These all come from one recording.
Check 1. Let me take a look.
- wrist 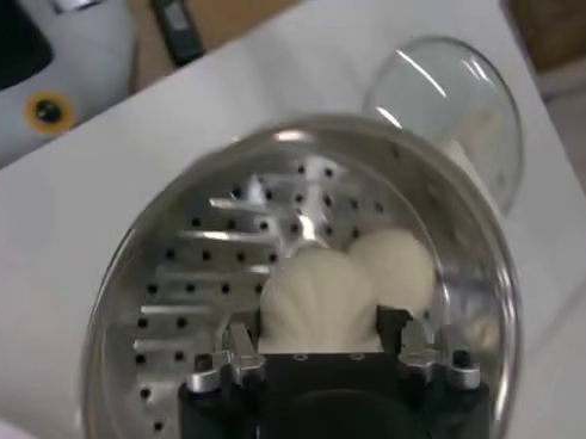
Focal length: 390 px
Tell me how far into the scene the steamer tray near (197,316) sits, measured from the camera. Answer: 27.3 cm.
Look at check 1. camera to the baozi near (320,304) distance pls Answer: 21.8 cm.
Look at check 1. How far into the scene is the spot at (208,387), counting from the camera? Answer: 14.4 cm.
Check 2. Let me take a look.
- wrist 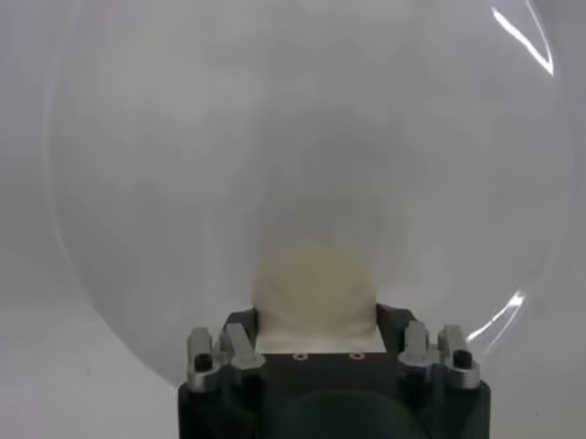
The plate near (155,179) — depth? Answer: 22.7 cm.
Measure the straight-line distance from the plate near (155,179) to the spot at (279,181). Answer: 7.2 cm.
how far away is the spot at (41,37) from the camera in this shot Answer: 22.2 cm.
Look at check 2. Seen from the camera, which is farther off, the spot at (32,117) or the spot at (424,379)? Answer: The spot at (32,117).
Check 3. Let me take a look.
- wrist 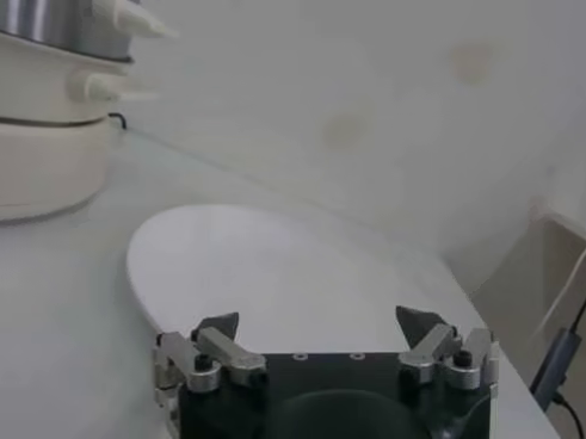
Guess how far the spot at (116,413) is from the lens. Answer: 21.5 cm.
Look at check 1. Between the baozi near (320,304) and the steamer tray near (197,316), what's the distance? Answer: 10.0 cm.
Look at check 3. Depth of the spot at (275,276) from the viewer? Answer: 41.0 cm.
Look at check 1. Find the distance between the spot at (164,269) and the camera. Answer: 26.5 cm.
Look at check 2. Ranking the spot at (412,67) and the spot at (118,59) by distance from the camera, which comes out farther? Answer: The spot at (412,67).
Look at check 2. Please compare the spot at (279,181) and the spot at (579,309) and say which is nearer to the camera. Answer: The spot at (279,181).
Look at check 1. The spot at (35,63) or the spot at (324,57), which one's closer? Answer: The spot at (324,57).
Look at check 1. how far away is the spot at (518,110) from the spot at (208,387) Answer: 64.2 cm.
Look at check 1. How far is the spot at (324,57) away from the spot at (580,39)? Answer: 136.3 cm.
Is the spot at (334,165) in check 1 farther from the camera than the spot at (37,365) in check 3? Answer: Yes.
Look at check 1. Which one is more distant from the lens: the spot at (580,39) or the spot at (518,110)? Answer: The spot at (580,39).
